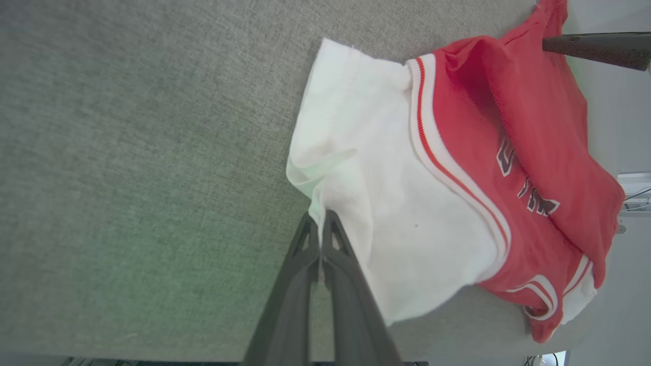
pixel (497, 181) observed depth: 7.3 inches.
pixel (345, 142) camera distance: 4.6 inches.
viewer distance to pixel (239, 247): 4.3 inches.
